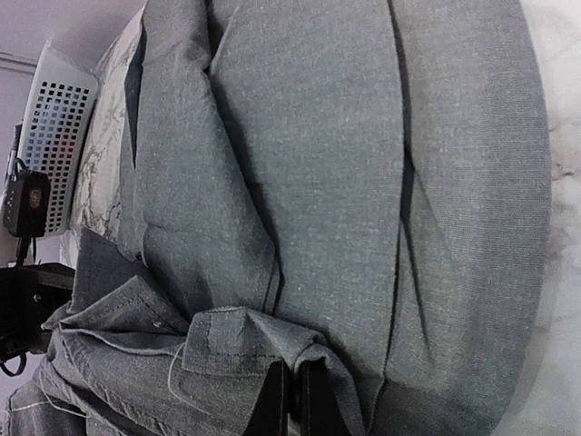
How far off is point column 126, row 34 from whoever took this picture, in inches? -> The camera is 13.3 inches from point column 126, row 34.
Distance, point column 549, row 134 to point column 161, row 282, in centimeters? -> Approximately 18.2 centimeters.
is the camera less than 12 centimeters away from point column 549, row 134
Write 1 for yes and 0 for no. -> 1
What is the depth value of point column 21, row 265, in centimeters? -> I'd estimate 19.2 centimeters.
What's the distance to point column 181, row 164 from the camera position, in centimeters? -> 14.9 centimeters.
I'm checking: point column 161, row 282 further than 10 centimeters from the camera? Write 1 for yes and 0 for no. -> 1
